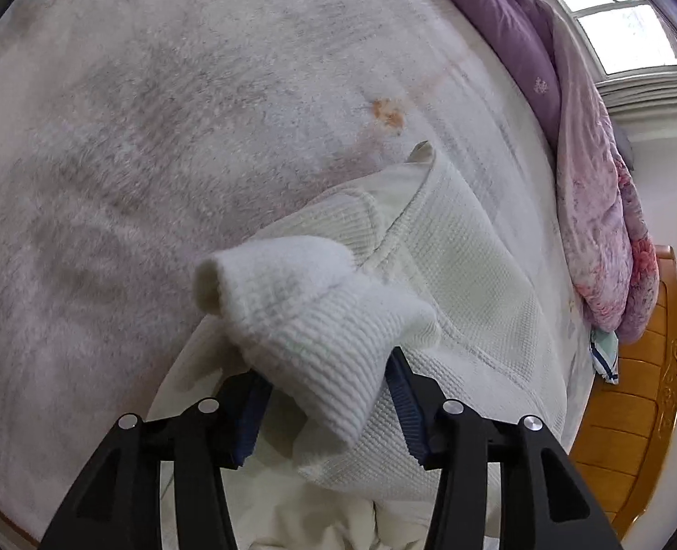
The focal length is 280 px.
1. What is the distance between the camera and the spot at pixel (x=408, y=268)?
12.9 centimetres
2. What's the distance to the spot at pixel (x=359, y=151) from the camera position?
16.9 centimetres
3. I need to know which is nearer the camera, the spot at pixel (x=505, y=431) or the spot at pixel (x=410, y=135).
the spot at pixel (x=505, y=431)
